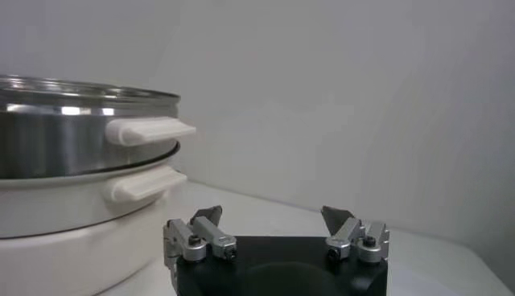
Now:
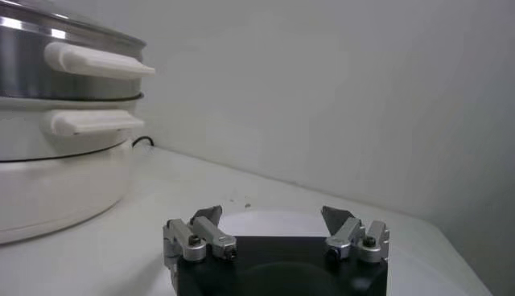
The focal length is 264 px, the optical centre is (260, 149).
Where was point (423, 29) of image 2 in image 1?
[443, 57]
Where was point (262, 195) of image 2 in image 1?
[294, 227]
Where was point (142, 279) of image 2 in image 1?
out of view
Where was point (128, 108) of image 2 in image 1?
[169, 161]
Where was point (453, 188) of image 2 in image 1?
[487, 212]
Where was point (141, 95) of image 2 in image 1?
[178, 144]
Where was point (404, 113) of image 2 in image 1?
[430, 139]
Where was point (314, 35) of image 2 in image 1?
[334, 68]
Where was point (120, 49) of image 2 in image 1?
[163, 112]
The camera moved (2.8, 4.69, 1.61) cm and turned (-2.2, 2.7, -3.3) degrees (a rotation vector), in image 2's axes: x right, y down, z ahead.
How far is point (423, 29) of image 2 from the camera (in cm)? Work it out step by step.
Match in image 1: (443, 57)
Lens distortion: small
Without the rotation = (443, 57) rotated by (2.2, -2.7, 3.3) degrees = (433, 59)
Parallax in y = 59 - 29 = 30 px
Pixels from centre = 59 - 149 = -90 px
Depth = (focal length * move down - pixels from centre * move ahead) / parallax = (264 * 4.69 - (-90) * 1.61) / 30 = (1238.16 - (-144.9)) / 30 = 1383.06 / 30 = 46.1 cm
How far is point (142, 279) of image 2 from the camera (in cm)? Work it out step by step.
Match in image 1: out of view, so can't triangulate
Estimated depth: about 25.1 cm
